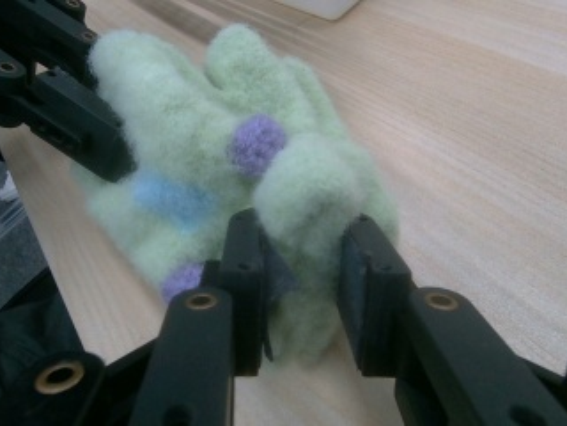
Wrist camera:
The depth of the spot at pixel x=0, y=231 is 1.22 meters.
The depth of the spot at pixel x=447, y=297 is 0.07 meters.
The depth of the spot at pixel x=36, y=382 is 0.05 meters.
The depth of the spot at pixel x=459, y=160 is 0.13 meters.
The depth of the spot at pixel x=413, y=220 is 0.13 meters.
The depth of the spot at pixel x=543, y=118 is 0.13 meters.
